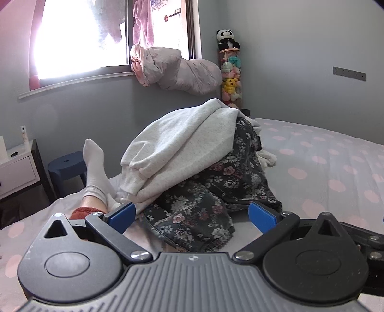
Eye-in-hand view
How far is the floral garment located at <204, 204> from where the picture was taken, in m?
0.331 meters
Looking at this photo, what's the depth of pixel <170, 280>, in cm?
4.8 centimeters
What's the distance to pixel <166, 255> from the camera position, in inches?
2.4 inches
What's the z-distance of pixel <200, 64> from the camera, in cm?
181.1 centimeters
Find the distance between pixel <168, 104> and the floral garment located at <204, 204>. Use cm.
152.9 centimeters
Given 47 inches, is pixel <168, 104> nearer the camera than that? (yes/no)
no
